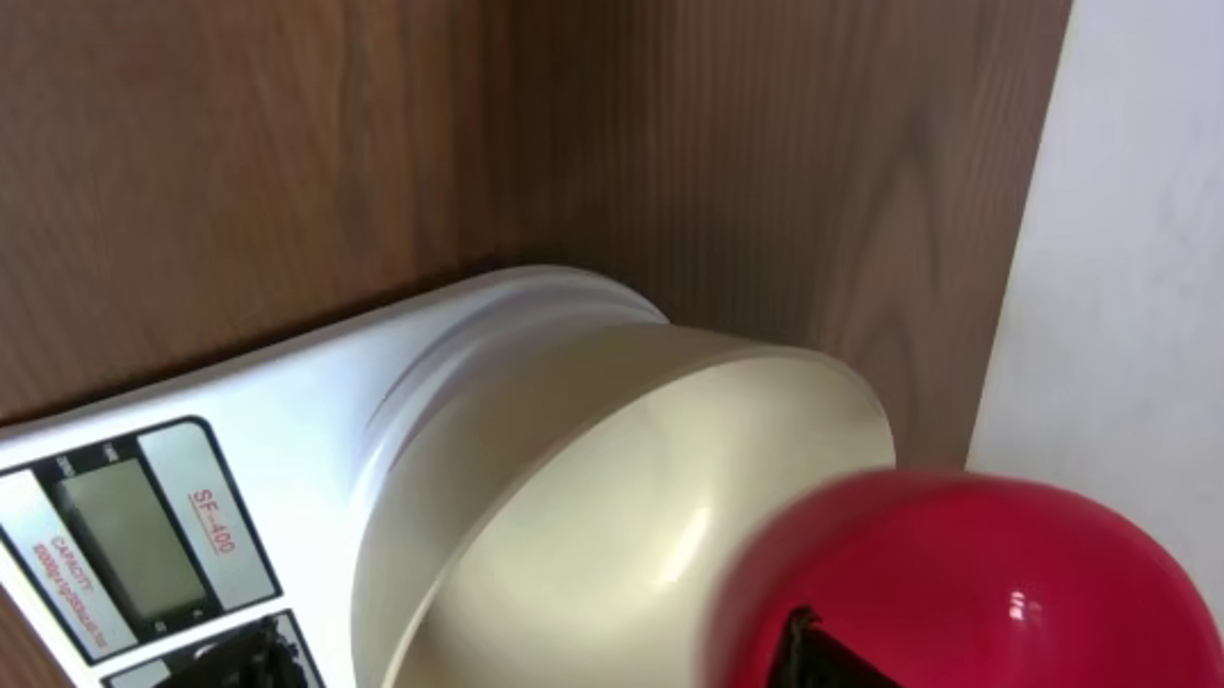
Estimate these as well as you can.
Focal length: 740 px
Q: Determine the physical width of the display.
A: 0.02 m.
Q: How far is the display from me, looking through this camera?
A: 0.19 m.
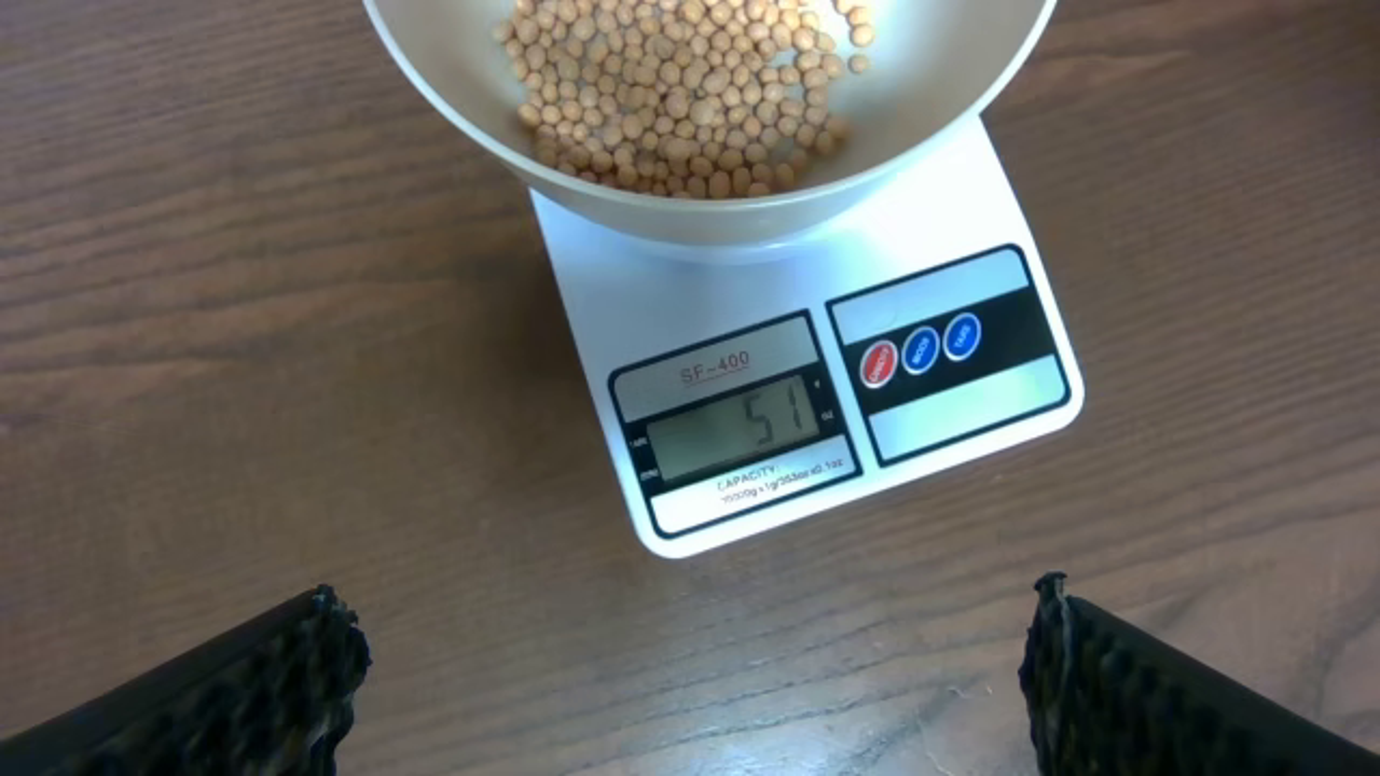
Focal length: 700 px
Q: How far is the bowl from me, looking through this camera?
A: 0.20 m.
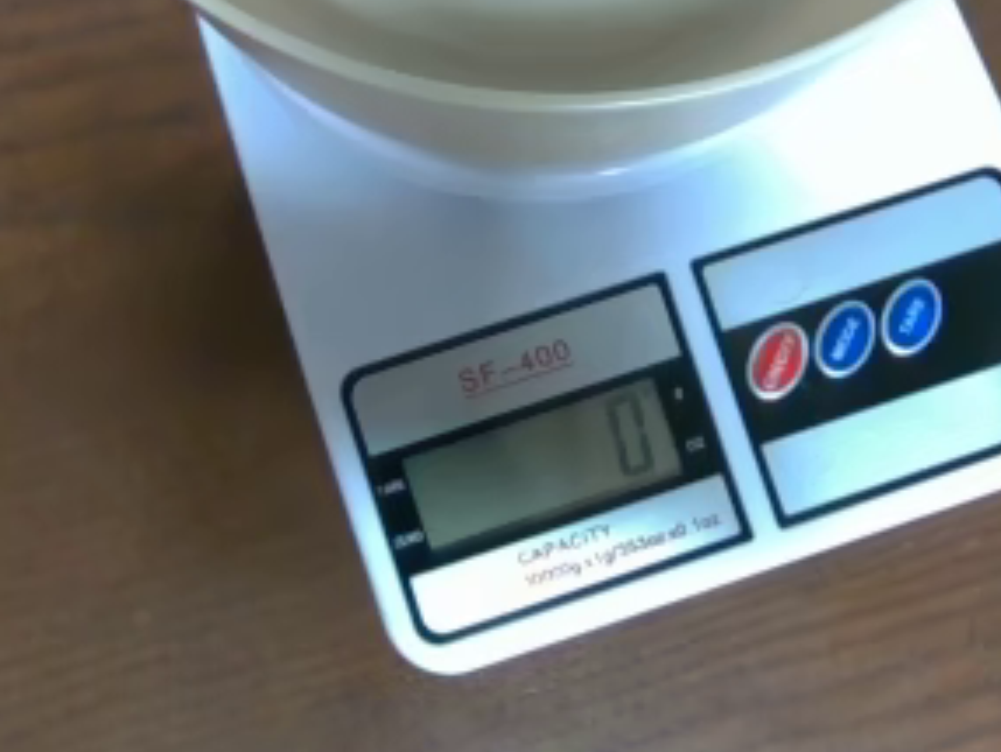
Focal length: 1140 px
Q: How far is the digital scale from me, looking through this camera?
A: 0.22 m.
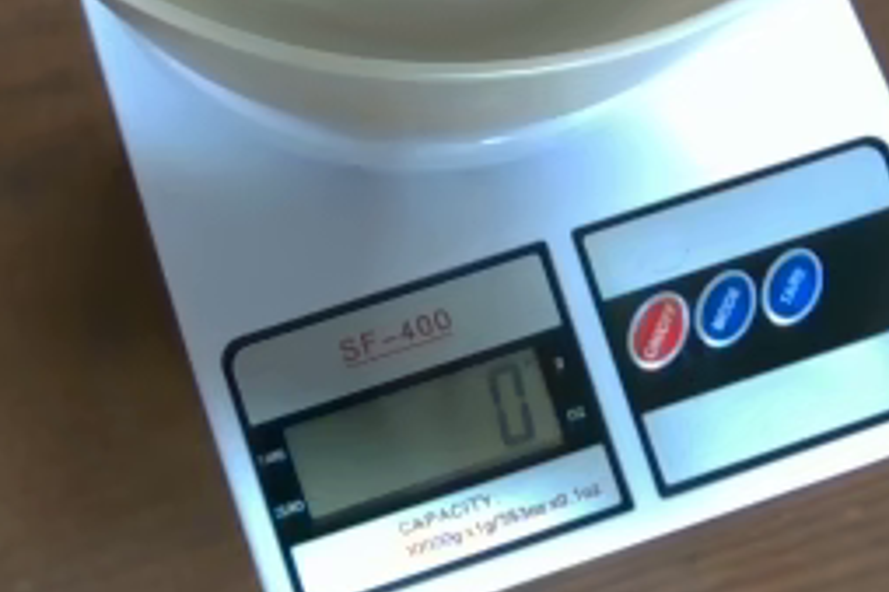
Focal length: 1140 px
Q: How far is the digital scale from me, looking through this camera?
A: 0.22 m.
